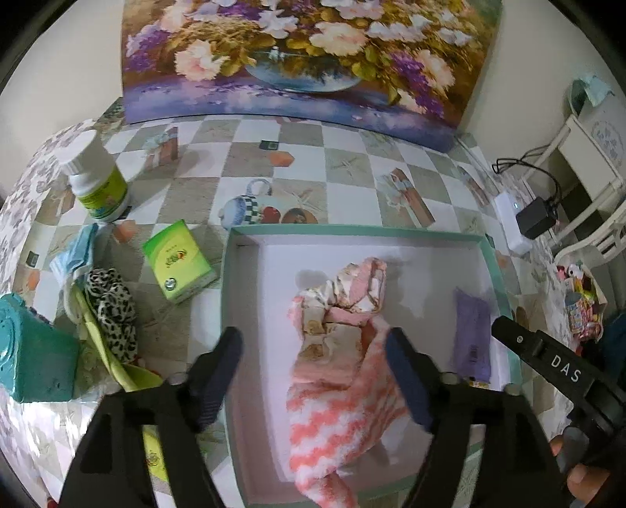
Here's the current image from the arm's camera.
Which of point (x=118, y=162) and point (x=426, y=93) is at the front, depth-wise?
point (x=118, y=162)
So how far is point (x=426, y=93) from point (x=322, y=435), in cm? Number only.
45.1
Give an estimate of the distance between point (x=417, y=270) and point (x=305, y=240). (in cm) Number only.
12.1
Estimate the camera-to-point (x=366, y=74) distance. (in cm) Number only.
26.5
